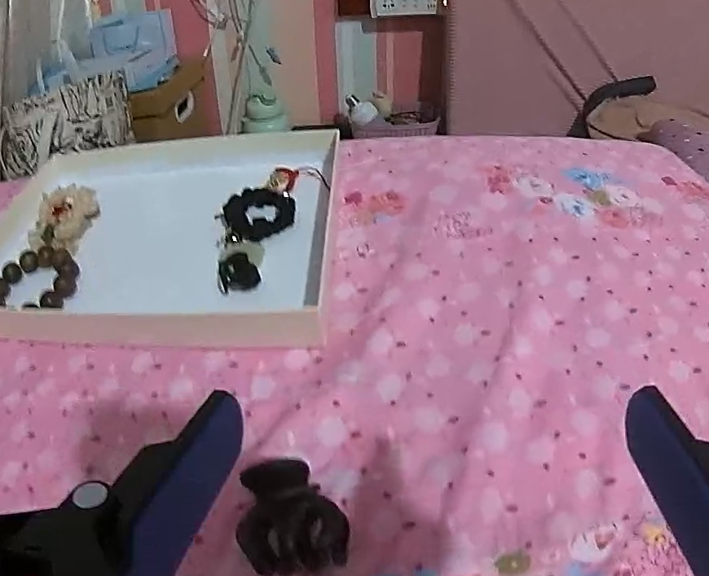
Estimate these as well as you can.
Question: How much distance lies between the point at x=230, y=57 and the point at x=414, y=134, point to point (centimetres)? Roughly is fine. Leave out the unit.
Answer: 47

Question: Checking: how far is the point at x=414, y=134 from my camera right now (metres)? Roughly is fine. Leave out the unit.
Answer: 1.04

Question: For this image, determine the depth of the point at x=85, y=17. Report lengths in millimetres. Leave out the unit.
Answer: 943

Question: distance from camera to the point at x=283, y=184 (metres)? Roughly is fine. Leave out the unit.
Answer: 0.45

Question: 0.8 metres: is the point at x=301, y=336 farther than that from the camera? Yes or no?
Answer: No.

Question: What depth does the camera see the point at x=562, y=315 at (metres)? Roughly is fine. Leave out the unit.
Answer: 0.31

